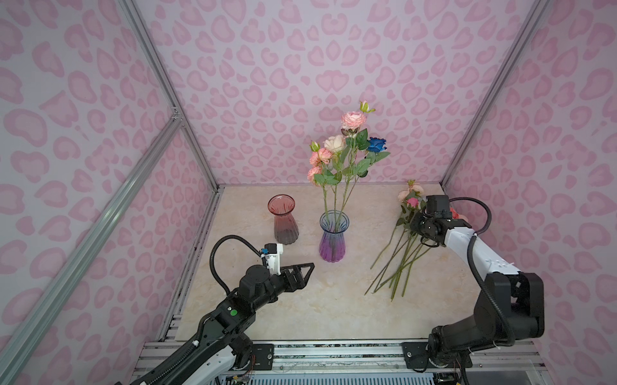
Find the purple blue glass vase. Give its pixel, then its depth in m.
(334, 223), 0.870 m
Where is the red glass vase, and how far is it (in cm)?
(286, 231), 93.9 cm
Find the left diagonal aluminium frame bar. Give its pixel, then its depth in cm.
(154, 152), 78.6 cm
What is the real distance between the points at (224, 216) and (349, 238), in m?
0.58
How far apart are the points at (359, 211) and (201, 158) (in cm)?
77.3
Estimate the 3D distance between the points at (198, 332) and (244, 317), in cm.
9.7
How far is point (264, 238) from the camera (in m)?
1.04
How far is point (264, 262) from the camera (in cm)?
65.7
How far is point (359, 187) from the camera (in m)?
1.25
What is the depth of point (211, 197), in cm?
125.3
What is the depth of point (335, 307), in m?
0.85
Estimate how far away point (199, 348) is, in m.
0.50
